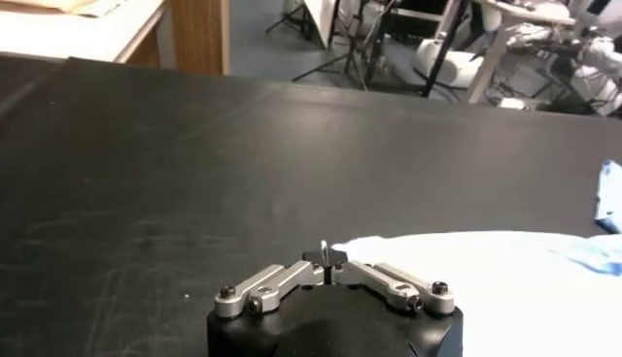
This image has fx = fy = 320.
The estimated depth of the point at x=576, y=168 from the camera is 39.3 centimeters.
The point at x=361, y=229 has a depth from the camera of 25.5 centimeters.
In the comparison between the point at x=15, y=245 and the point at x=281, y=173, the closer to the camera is the point at x=15, y=245.
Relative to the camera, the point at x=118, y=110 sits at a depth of 31.3 centimeters.
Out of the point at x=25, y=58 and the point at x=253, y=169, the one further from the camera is the point at x=25, y=58.
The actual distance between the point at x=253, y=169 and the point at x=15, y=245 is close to 16.5 centimeters.
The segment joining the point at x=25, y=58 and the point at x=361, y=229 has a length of 40.7 centimeters.
